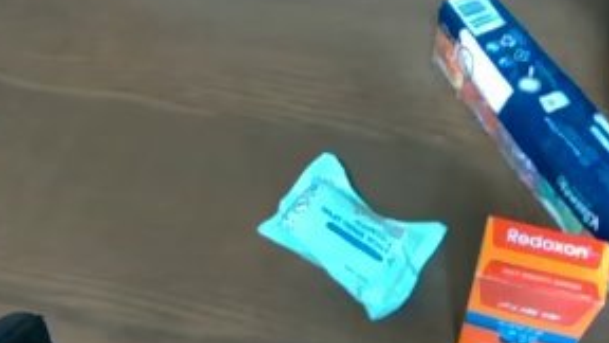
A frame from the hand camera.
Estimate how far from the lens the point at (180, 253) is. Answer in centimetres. approx. 55.2 cm
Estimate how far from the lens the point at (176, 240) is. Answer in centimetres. approx. 55.8 cm
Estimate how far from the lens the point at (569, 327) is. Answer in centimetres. approx. 38.5 cm
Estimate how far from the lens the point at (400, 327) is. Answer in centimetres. approx. 50.0 cm
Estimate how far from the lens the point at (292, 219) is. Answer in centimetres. approx. 52.0 cm
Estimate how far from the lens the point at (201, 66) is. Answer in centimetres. approx. 65.0 cm
